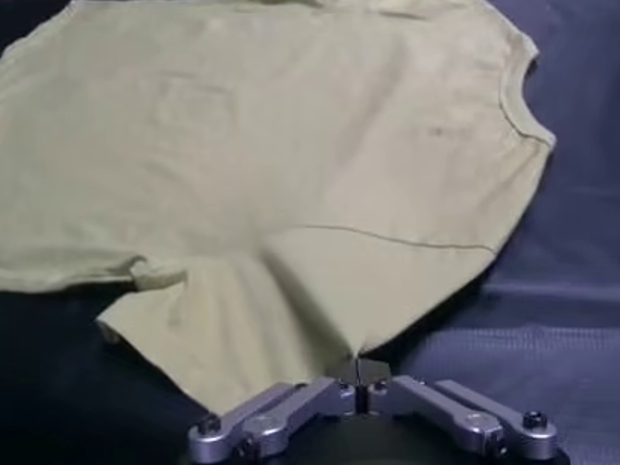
Q1. What distance is the spot at pixel (33,368) from the camera at (cm)? Number only.
A1. 28.2

Q2. What's the depth of the spot at pixel (601,261) in this frame (cm)? Number only.
A2. 26.8

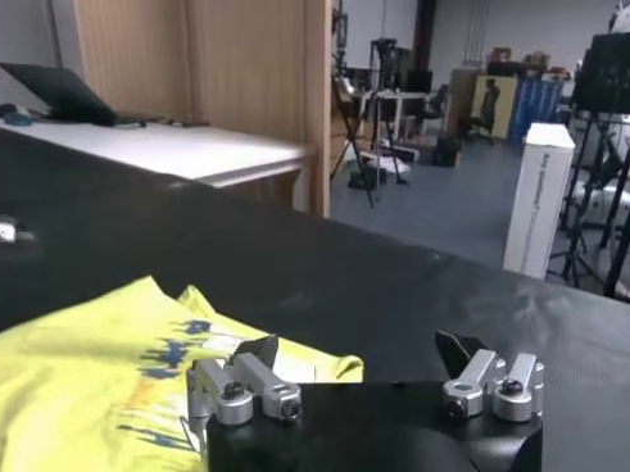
Q3. What distance is the spot at pixel (235,330) from the camera at (cm)? Number only.
A3. 37.7

Q4. What's the depth of the spot at pixel (529,101) in this frame (cm)? Number only.
A4. 587.1

